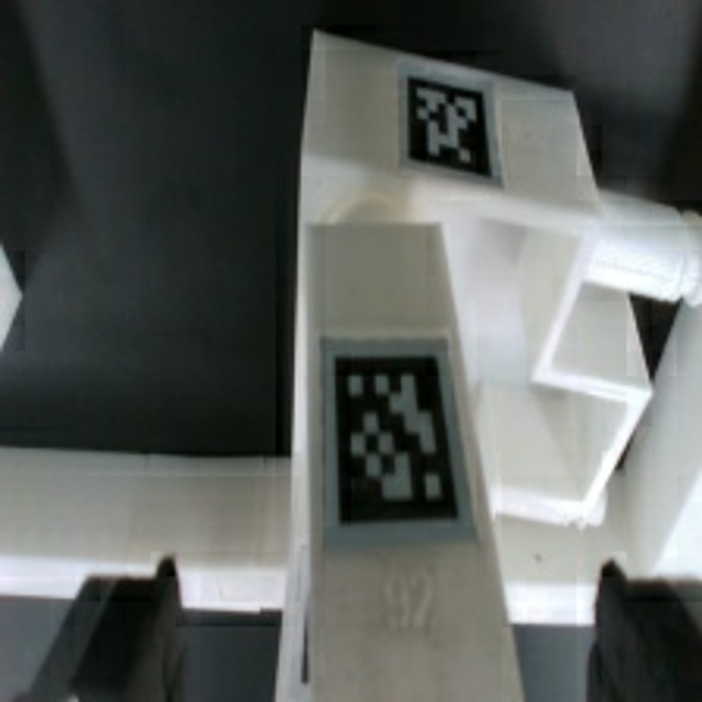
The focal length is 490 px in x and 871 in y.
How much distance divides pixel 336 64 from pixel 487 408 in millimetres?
92

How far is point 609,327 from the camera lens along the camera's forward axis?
0.142 m

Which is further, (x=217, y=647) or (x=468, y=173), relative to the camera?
(x=217, y=647)

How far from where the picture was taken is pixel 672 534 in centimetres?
17.1

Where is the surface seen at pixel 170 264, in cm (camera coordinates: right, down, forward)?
(-6.3, -1.5, 16.9)

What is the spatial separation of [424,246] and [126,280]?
0.115m

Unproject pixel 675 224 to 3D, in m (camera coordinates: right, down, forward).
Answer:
(0.084, -0.018, 0.131)

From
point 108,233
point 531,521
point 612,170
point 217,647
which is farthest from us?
point 217,647

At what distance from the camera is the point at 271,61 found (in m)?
0.135

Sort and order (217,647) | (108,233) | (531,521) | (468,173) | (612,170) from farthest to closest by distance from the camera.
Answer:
(217,647) > (531,521) > (108,233) > (612,170) > (468,173)

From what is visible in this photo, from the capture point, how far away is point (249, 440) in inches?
8.30

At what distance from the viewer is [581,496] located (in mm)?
162

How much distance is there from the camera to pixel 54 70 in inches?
5.49

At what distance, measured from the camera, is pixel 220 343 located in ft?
0.608

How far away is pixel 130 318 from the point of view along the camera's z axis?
181mm

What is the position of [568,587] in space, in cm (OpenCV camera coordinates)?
(8.0, 5.2, 18.8)

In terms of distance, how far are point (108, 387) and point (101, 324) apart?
0.072 feet

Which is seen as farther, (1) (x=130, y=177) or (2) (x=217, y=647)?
(2) (x=217, y=647)

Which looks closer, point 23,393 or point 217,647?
point 23,393

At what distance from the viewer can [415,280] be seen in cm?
9.8

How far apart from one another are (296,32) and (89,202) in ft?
0.255

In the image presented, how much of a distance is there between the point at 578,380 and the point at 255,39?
0.102 m

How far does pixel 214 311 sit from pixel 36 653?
25.2 centimetres
